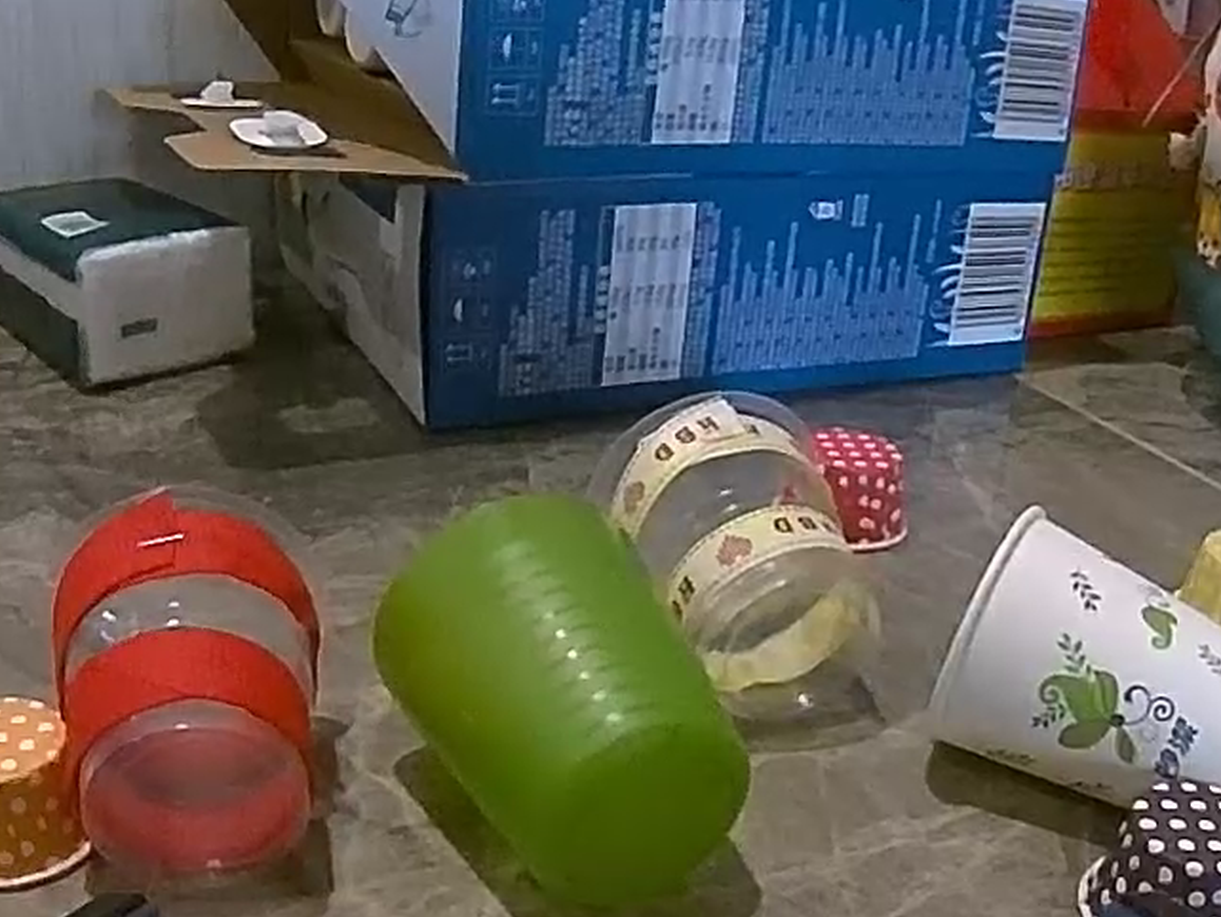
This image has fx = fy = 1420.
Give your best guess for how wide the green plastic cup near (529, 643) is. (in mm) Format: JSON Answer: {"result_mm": 61}
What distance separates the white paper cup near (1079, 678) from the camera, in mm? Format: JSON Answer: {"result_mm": 344}
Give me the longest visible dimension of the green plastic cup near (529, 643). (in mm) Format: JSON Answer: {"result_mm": 101}
